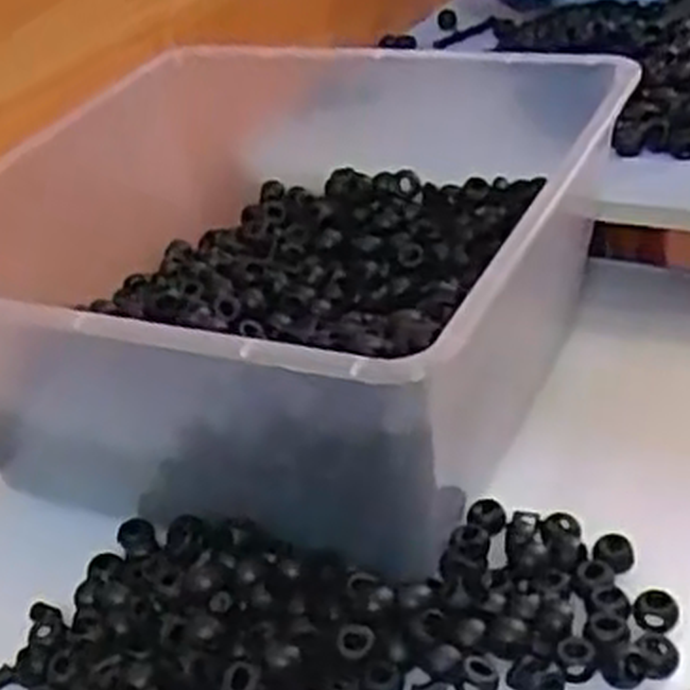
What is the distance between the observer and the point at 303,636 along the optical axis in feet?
1.389

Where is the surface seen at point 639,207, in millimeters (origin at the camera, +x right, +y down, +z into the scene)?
(165, -77, 616)

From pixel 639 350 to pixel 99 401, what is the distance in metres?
0.309

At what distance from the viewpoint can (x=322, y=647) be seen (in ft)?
1.387

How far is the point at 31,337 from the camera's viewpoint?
43.6 centimetres

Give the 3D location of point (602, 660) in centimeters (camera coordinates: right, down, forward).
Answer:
(10.0, 12.3, 41.3)

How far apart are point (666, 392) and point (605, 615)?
7.65 inches

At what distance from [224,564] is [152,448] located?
59mm

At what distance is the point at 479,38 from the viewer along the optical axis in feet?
3.135

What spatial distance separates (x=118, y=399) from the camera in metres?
0.446

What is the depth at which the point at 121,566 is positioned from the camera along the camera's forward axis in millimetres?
483

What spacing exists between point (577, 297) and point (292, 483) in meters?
0.265

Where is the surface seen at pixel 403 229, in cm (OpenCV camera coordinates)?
(3.4, -6.7, 63.9)

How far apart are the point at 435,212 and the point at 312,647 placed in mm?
301

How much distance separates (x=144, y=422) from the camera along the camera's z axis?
45.0cm

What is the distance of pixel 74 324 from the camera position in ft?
1.370

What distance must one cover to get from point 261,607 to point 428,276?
237 mm

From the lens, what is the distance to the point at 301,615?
428 mm
